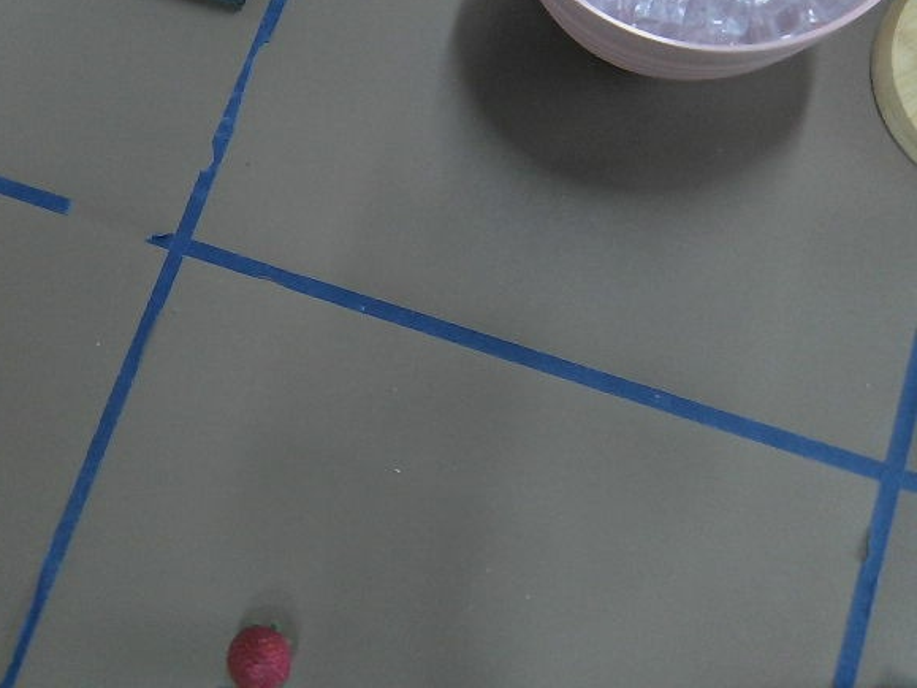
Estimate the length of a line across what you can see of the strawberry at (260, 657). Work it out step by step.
Actual size ≈ 3.0 cm
Endpoints: (227, 657), (289, 657)
Apparent size = 289 - 227 = 62 px
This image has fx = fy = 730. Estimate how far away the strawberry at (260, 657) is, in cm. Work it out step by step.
Depth = focal length · actual size / apparent size = 730 · 3.0 / 62 = 35.3 cm
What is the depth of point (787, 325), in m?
0.392
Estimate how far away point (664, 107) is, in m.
0.417
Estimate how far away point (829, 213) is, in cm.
40.1
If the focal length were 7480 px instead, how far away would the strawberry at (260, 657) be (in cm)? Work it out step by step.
Depth = focal length · actual size / apparent size = 7480 · 3.0 / 62 = 361.9 cm
